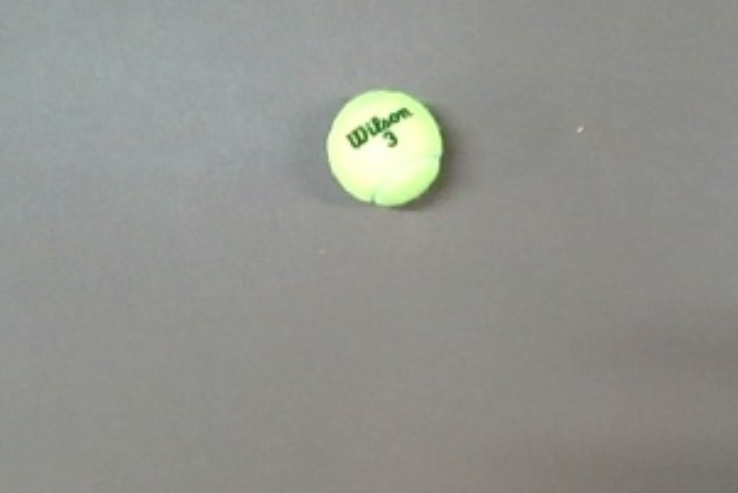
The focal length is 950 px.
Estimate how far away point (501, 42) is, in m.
0.60
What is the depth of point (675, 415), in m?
0.64
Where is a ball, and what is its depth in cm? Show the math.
Position in the image: (383, 141)
Edges: (327, 148), (442, 148)
Apparent size = 442 − 327 = 115 px
Physical size ≈ 6.8 cm
Depth = focal length × physical size / apparent size = 950 × 6.8 / 115 = 56.2 cm
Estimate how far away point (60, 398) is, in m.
0.64
